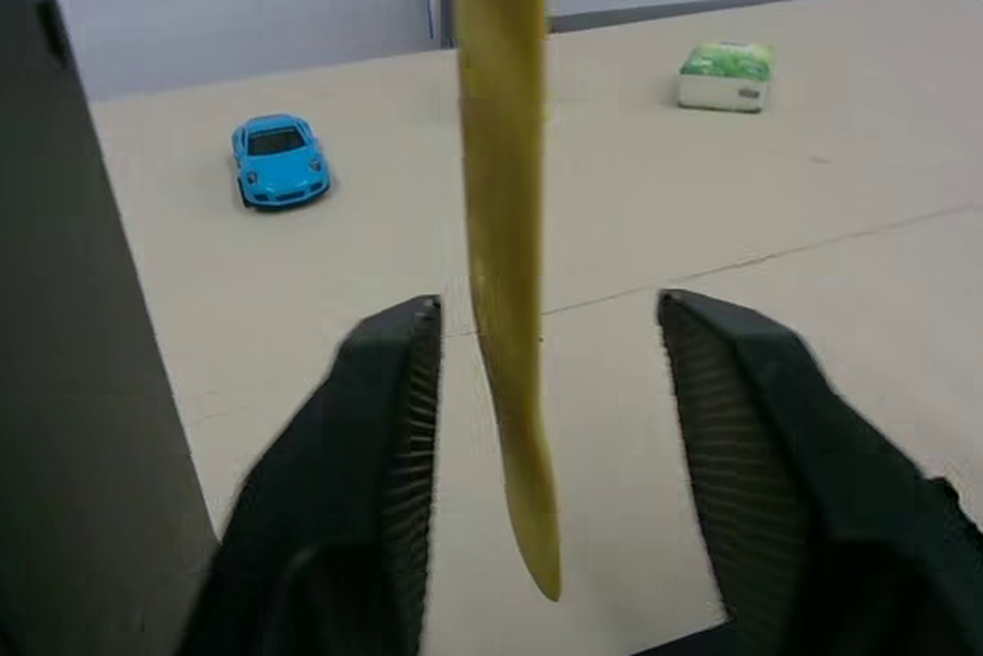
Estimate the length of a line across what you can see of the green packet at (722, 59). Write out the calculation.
Physical size ≈ 5.5 cm
Edge pixels: (688, 56), (773, 64)
Size in pixels = √((773 − 688)² + (64 − 56)²) = 85 px
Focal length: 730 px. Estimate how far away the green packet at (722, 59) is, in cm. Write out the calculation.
Depth = focal length × physical size / size in pixels = 730 × 5.5 / 85 = 47.2 cm
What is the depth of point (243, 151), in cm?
40.3
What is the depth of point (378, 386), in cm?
7.3
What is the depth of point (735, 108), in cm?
45.8
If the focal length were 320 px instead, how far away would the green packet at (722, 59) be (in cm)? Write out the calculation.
Depth = focal length × physical size / size in pixels = 320 × 5.5 / 85 = 20.7 cm
